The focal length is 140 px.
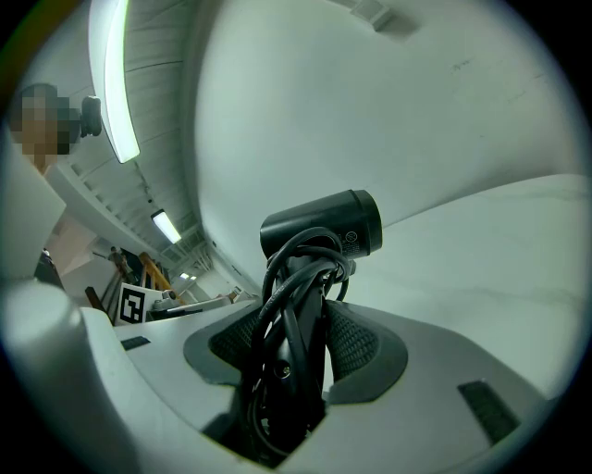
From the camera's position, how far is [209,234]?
282.8 centimetres

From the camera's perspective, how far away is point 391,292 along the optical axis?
0.282m

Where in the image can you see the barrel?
(324, 227)

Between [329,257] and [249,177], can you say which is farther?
[249,177]

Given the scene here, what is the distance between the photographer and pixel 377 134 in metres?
0.345

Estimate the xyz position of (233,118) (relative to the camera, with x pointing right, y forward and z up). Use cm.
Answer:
(-35.0, 61.3, 65.0)

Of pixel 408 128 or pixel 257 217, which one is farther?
pixel 257 217

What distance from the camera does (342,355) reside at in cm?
7.3

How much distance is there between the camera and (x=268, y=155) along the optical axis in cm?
65.0

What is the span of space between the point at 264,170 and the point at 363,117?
21.97 inches

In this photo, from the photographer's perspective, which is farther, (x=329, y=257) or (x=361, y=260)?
(x=361, y=260)

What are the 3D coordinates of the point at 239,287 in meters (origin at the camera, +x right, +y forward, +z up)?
(-2.210, 5.029, -2.061)

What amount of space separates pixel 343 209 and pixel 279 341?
11.7 centimetres

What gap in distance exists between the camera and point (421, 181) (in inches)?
13.51

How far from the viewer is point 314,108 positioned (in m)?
0.398

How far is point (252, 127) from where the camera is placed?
0.589m

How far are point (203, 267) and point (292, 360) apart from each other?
5591 mm

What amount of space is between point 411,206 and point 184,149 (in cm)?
207.0
